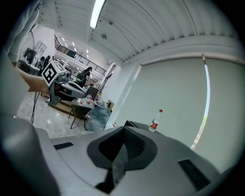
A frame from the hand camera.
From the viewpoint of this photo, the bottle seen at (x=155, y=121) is 0.5 metres away.
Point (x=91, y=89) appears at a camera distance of 2.5 metres.
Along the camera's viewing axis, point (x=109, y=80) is 3.5 metres out.
